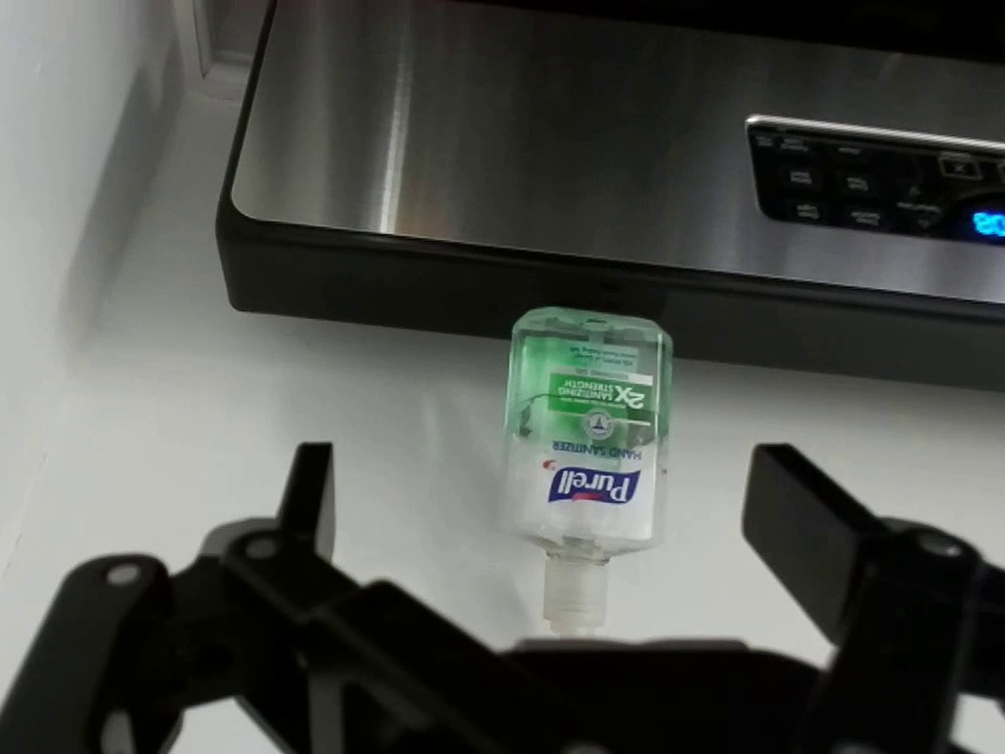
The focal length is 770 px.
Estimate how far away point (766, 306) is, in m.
0.349
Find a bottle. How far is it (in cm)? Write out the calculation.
Pixel: (588, 429)
Edge pixels: (503, 468), (664, 477)
Apparent size = sqrt((664 - 503)^2 + (477 - 468)^2) = 161 px
Real size ≈ 7.0 cm
Depth = focal length * real size / apparent size = 770 * 7.0 / 161 = 33.5 cm
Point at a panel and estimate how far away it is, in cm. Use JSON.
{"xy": [560, 158], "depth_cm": 36.8}
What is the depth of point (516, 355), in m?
0.351
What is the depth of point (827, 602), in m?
0.131
